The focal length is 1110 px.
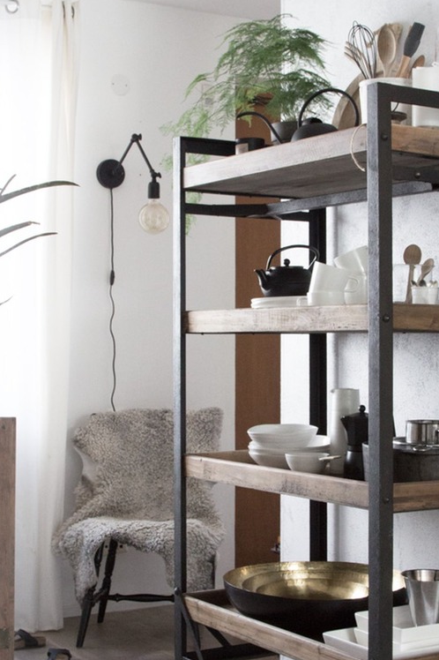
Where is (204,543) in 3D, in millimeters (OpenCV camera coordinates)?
(-51, 753, 3899)

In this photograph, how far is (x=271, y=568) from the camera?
9.86 feet

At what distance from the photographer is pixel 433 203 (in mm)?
2897

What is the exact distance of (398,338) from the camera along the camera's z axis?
9.79 feet

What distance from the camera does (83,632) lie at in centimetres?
403

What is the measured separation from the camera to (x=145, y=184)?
4.75m

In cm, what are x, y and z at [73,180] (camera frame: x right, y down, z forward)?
(-59, -60, 453)

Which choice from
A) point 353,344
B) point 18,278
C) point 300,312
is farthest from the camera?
point 18,278

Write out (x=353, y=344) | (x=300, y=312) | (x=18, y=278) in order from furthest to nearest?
(x=18, y=278) → (x=353, y=344) → (x=300, y=312)

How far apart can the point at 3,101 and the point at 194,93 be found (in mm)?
892

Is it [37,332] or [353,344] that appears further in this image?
[37,332]

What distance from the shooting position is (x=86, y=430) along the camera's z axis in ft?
14.6

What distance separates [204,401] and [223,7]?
170 centimetres

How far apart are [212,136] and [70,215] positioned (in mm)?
785

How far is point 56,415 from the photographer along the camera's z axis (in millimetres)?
4331

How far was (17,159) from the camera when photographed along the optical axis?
431 centimetres

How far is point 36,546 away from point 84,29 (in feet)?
6.91

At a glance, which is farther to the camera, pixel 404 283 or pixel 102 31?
pixel 102 31

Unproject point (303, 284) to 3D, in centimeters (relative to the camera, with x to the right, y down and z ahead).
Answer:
(21, -12, 280)

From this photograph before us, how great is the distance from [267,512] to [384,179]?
305 cm

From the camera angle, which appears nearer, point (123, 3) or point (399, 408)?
point (399, 408)

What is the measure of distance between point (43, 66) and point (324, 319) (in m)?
2.37

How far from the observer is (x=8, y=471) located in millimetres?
2274
